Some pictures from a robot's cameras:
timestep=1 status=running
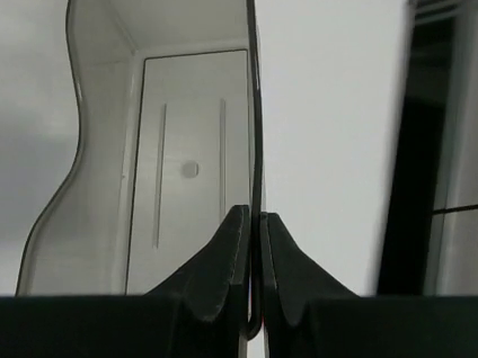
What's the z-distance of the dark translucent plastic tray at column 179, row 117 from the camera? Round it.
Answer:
Approximately 23cm
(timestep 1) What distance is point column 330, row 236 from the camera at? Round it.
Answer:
Approximately 44cm
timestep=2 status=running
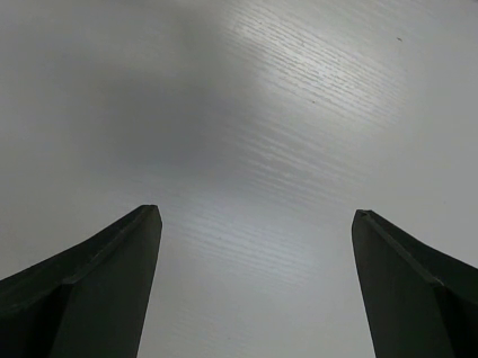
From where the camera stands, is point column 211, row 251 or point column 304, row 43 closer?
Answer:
Point column 304, row 43
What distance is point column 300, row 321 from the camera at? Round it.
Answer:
Approximately 32cm
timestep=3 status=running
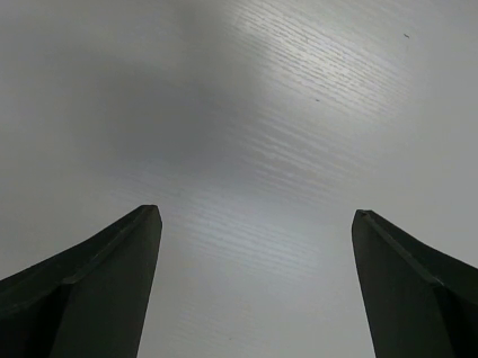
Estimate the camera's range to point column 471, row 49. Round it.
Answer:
Approximately 25cm
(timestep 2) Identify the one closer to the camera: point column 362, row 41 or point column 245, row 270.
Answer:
Point column 362, row 41
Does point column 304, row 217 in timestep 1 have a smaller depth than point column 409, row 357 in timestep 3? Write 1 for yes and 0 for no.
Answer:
0
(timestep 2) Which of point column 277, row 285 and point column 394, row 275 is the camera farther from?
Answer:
Point column 277, row 285
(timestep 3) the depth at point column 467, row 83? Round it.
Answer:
Approximately 26cm
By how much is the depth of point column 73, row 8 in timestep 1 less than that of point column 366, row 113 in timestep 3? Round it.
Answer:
8cm
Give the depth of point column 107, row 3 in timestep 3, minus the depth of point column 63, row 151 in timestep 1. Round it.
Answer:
-8cm
